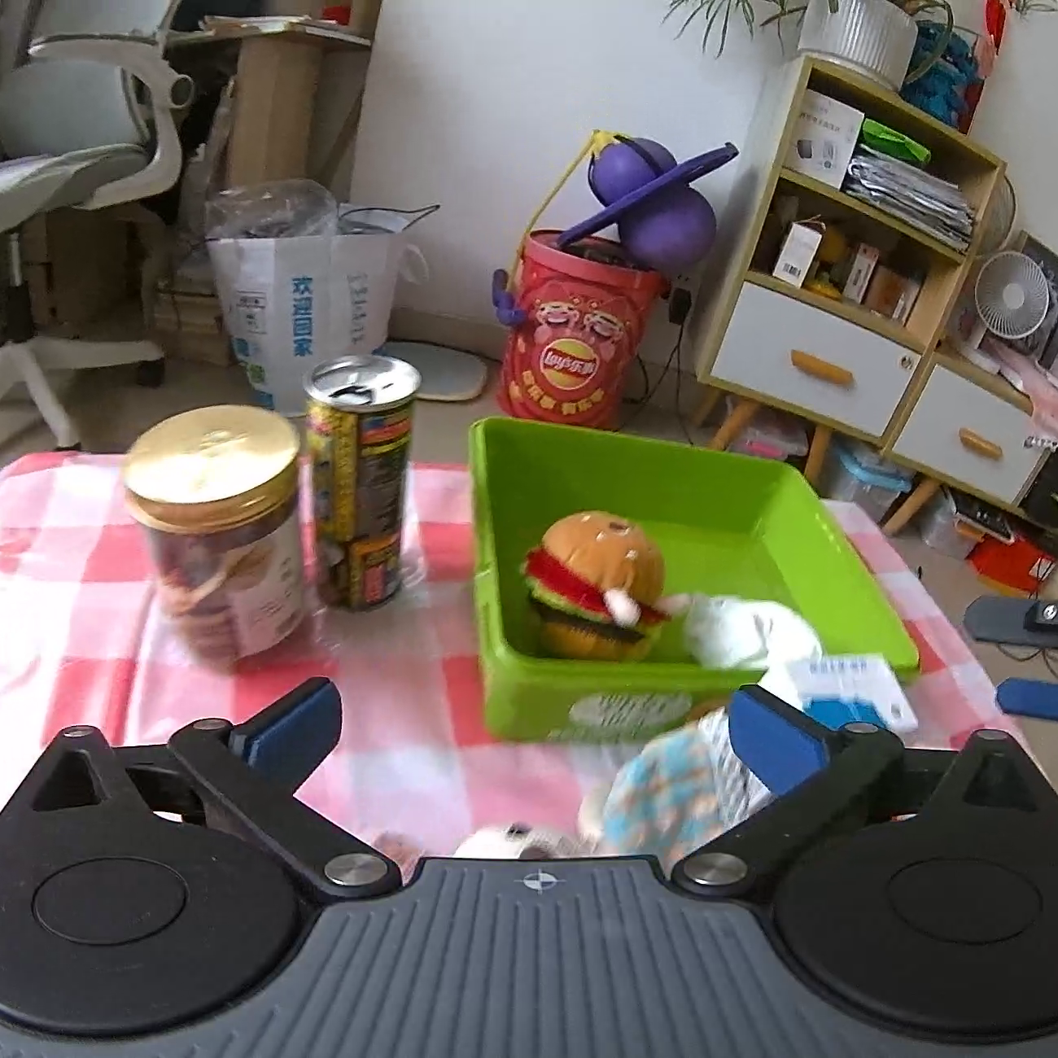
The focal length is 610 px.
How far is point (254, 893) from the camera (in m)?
0.052
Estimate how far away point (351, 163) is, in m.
1.100
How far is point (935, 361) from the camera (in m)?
0.885
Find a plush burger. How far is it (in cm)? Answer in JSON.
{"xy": [596, 574], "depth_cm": 28.2}
